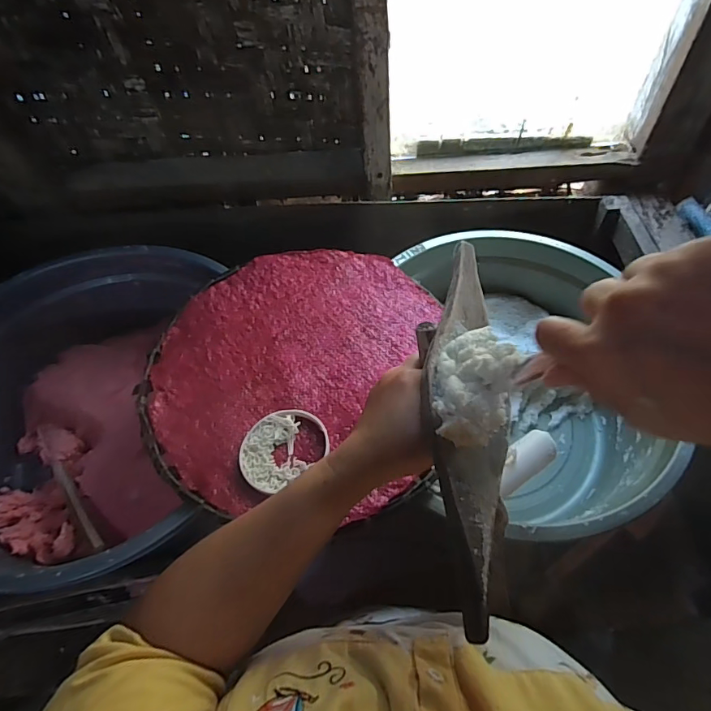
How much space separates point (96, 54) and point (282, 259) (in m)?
0.423

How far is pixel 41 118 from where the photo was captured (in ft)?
2.531

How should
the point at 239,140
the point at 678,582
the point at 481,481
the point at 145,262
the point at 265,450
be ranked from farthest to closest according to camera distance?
the point at 239,140, the point at 145,262, the point at 678,582, the point at 265,450, the point at 481,481

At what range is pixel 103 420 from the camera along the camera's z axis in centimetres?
66.2

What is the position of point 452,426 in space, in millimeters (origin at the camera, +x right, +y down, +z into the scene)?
(58, 40, 268)

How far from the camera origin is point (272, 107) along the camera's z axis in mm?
760

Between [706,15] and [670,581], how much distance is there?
2.398 feet

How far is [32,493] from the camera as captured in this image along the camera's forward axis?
643 millimetres

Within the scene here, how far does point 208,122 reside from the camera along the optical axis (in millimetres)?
788

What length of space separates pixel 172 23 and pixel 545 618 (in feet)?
3.024

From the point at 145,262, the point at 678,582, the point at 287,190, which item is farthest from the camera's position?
the point at 287,190

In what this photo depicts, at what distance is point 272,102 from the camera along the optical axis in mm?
754

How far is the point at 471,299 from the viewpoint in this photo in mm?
346

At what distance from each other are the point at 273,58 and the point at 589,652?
101.2 cm

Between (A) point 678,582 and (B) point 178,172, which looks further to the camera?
(B) point 178,172

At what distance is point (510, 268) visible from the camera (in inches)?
27.91

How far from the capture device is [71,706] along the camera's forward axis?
0.899 feet

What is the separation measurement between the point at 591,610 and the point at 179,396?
1.766 feet

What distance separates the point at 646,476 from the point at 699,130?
0.591 meters

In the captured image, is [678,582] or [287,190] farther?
[287,190]

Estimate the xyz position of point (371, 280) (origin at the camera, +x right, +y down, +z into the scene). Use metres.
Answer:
(0.024, -0.098, 0.601)

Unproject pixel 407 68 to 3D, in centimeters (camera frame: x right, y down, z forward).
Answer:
(9.9, -52.1, 83.2)

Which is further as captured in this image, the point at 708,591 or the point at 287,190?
the point at 287,190
